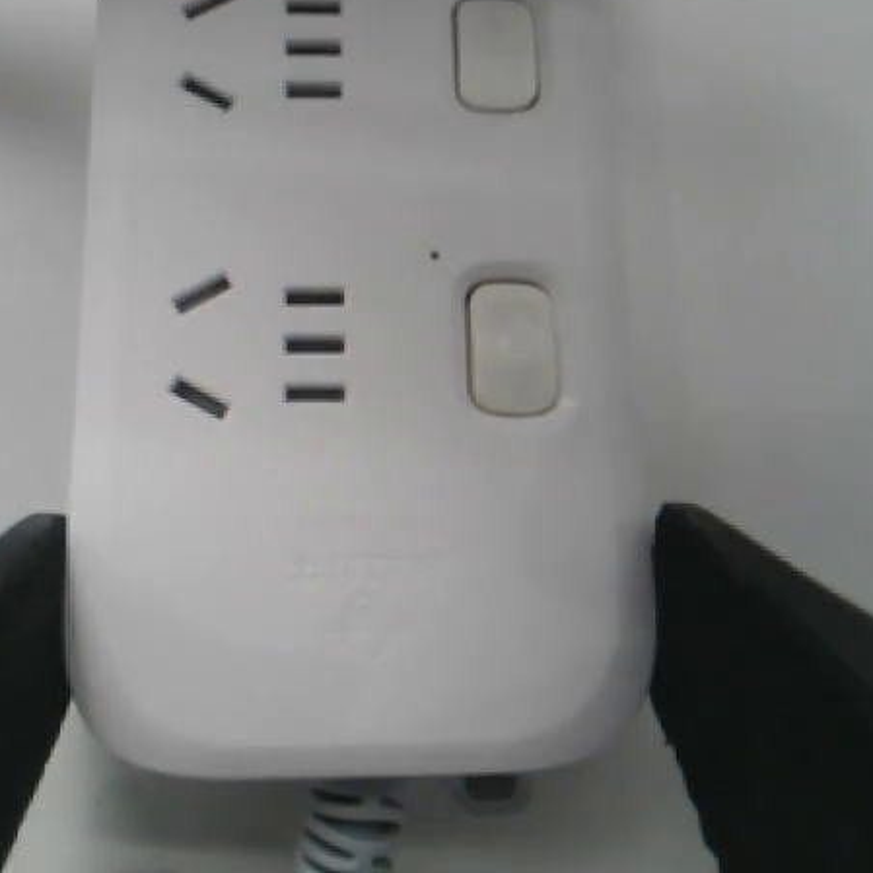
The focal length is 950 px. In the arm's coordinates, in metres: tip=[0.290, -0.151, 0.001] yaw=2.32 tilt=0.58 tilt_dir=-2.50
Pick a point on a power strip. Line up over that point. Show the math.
Power strip: pixel (356, 601)
Going straight down, the gripper lands at: (365, 618)
Offset right in the picture ≈ -0.003 m
Offset up in the picture ≈ 0.003 m
Picture right, in the arm's axes = (cos(yaw), sin(yaw)) = (cos(2.32), sin(2.32)) = (-0.681, 0.732)
Picture up, in the arm's axes = (-sin(yaw), cos(yaw)) = (-0.732, -0.681)
Move = offset right × picture right + offset up × picture up = -0.003 × (-0.681, 0.732) + 0.003 × (-0.732, -0.681) = (0.000, -0.004) m
Target = tip + move = (0.290, -0.151) + (0.000, -0.004) = (0.290, -0.155) m
Distance to move = √(0.000² + (-0.004)²) = 0.004 m
Lined up before the move (within 0.02 m)? 0.004 < 0.02, so yes
